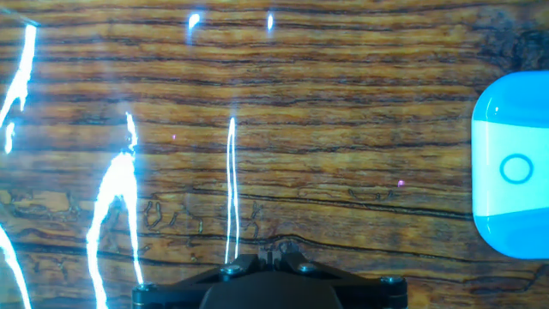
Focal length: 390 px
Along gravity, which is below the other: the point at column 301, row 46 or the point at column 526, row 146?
the point at column 301, row 46
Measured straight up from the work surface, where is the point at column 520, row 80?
about 0.8 inches
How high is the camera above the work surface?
about 14.6 inches
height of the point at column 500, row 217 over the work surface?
about 1.0 inches
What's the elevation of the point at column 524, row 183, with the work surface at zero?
about 1.2 inches
